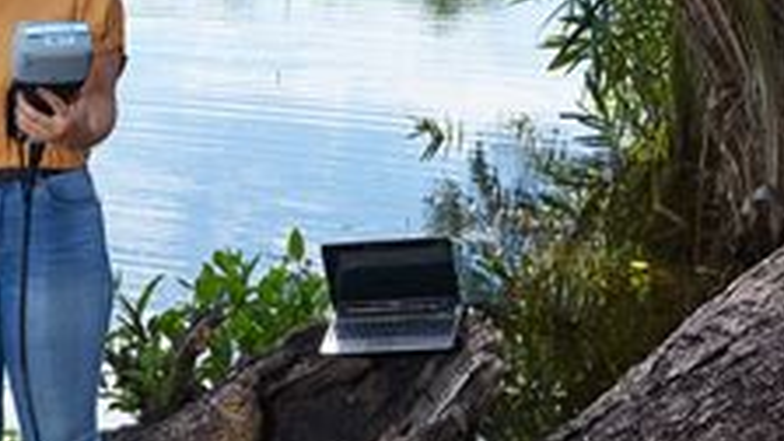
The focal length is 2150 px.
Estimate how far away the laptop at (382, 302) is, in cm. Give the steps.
Edges: (328, 295), (462, 295)
True span: about 20.7 cm
Span in pixels = 462 - 328 = 134 px
Distance from the camera = focal length * true span / span in pixels = 2150 * 20.7 / 134 = 332.1 cm
